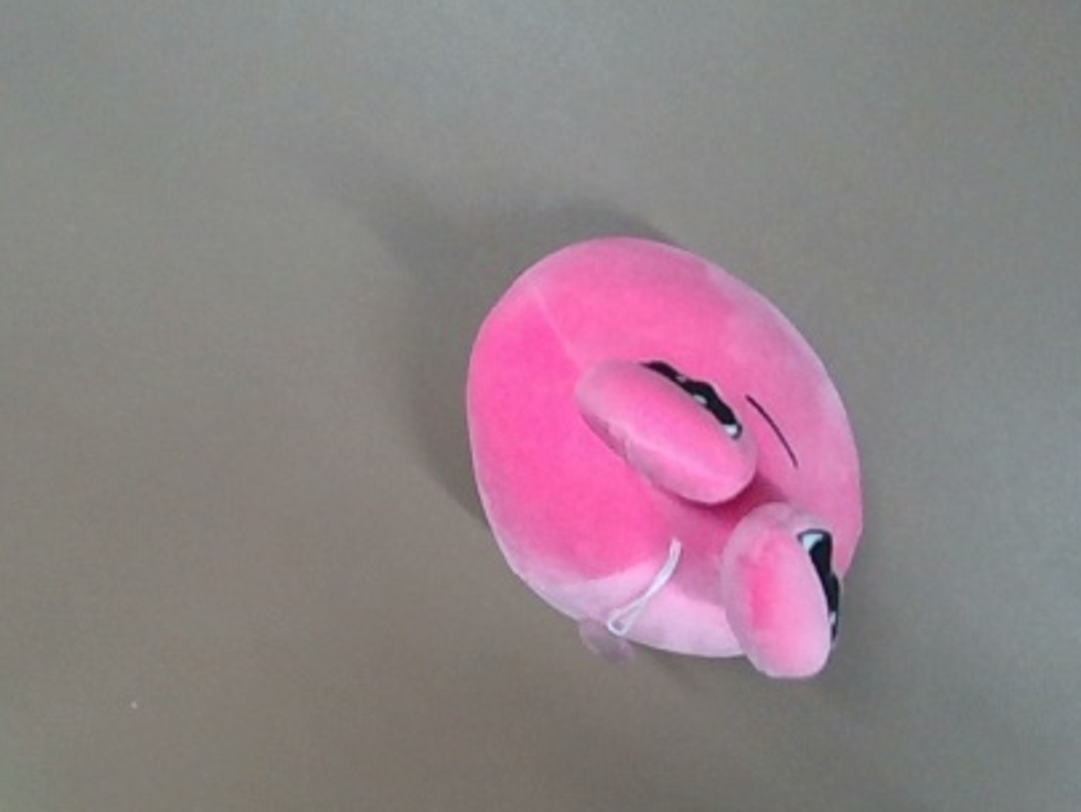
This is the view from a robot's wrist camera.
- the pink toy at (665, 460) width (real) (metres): 0.156
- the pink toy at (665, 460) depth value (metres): 0.318
